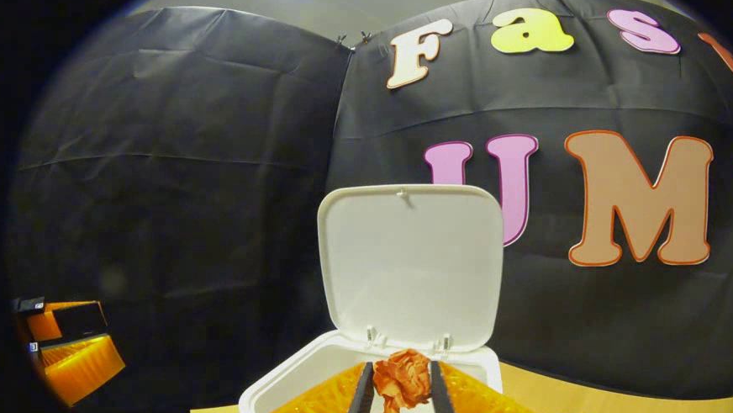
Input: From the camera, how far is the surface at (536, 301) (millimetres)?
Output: That's 502 mm.
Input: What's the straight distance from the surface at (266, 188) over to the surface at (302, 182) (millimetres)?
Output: That's roughly 143 mm.
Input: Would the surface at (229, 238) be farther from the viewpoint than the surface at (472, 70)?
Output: Yes.
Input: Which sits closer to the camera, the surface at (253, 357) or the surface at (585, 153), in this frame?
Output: The surface at (585, 153) is in front.
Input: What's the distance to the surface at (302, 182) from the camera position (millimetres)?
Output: 1045 mm from the camera.
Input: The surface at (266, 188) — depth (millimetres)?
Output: The camera is 962 mm from the surface at (266, 188).
